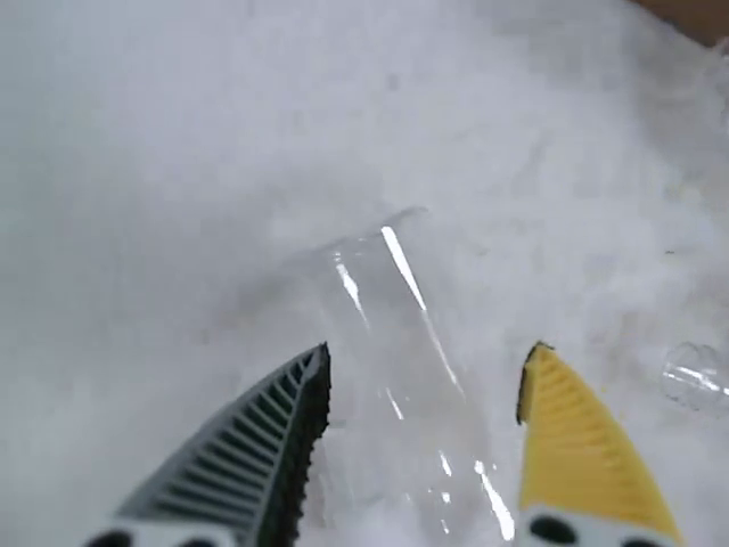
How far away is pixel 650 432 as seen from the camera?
163 millimetres

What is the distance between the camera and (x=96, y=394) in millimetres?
157

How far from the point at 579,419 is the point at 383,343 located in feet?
0.229

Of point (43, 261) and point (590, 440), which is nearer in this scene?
point (590, 440)

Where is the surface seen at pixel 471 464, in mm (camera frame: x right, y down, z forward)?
(32, 59, 161)

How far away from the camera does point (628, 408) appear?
163mm

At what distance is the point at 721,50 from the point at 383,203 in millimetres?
125

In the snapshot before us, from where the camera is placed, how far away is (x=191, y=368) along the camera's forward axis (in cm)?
15.9

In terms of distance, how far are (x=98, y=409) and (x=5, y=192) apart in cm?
7.3

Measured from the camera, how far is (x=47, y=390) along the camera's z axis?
6.18 inches

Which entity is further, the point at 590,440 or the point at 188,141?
the point at 188,141

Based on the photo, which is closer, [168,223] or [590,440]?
[590,440]

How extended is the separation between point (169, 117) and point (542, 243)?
12.5 centimetres

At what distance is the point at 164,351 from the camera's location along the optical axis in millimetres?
159

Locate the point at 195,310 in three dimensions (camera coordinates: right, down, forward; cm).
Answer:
(-5.3, 1.1, 16.0)

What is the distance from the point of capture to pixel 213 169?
0.532 feet

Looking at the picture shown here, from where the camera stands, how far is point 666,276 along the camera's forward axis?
0.166 meters

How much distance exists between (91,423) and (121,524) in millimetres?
95

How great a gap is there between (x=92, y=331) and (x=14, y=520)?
6.2cm

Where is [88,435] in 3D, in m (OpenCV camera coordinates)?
(-0.085, 0.049, 0.157)

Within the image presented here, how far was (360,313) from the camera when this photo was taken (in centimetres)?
16.1
